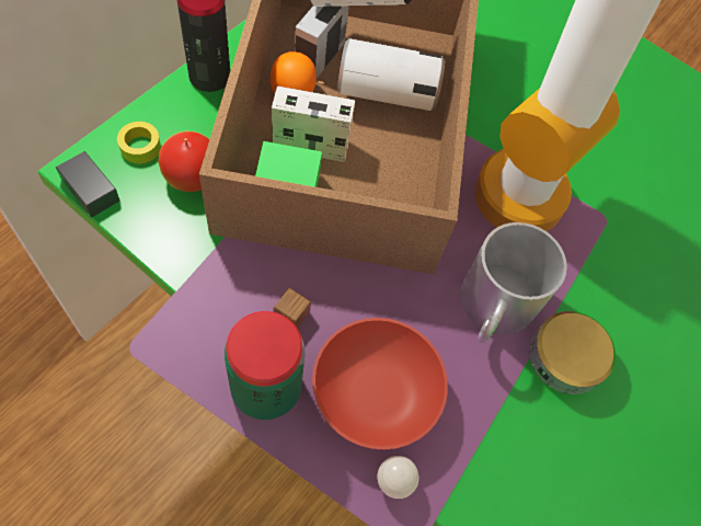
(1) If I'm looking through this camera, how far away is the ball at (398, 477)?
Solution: About 67.9 cm.
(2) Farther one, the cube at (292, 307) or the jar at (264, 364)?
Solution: The cube.
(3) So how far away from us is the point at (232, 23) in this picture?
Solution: About 133.9 cm.
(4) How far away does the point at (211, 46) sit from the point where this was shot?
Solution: About 84.6 cm.
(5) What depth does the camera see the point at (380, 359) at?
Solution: About 76.8 cm.
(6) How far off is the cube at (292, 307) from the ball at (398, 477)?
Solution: About 20.4 cm.
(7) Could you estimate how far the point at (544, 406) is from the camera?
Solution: About 76.7 cm.
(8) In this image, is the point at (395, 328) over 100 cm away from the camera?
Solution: No.
